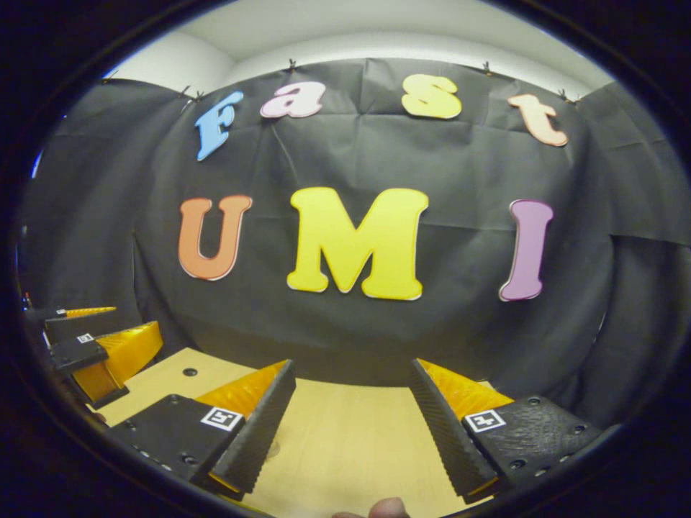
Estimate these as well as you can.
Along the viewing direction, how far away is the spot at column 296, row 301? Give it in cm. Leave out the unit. 59.2
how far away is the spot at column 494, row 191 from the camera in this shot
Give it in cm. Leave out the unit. 51.1
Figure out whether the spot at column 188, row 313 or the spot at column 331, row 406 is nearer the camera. spot at column 331, row 406
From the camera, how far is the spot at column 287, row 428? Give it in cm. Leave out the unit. 42.2
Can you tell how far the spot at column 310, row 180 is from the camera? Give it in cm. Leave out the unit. 59.9
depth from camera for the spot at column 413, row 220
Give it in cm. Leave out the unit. 54.5
